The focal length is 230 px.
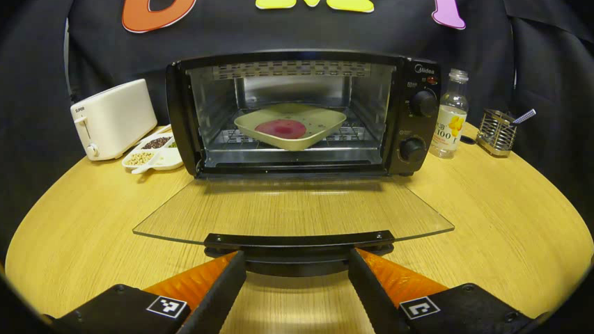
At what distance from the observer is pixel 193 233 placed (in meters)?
0.220

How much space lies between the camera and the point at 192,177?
0.320 m

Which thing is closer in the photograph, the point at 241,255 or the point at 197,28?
the point at 241,255

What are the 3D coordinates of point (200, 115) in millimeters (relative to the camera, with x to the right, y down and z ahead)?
(-127, -77, 267)

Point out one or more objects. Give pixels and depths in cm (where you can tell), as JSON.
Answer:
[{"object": "small bottle", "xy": [450, 115], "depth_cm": 30.1}, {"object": "pale square plate", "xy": [315, 122]}, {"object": "black electric oven", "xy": [416, 115], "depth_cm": 22.8}, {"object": "metal mesh holder", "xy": [496, 133]}, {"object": "white toaster", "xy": [113, 118], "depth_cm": 33.4}]

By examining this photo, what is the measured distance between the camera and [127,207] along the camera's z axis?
0.251m

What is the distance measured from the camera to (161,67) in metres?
0.491

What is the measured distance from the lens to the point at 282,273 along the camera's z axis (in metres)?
0.145

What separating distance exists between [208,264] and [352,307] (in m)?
0.121

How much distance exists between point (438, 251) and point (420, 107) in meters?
0.180

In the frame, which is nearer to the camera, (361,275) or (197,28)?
(361,275)

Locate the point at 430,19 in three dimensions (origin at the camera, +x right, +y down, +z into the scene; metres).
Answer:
(0.406, -0.510, 0.442)

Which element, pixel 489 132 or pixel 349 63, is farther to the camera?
pixel 489 132

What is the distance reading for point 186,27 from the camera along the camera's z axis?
44.5 centimetres

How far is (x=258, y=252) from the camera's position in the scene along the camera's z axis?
0.150 meters

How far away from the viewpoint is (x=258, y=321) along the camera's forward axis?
0.446 feet

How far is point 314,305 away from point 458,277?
0.470ft

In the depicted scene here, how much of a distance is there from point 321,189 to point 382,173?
0.282ft
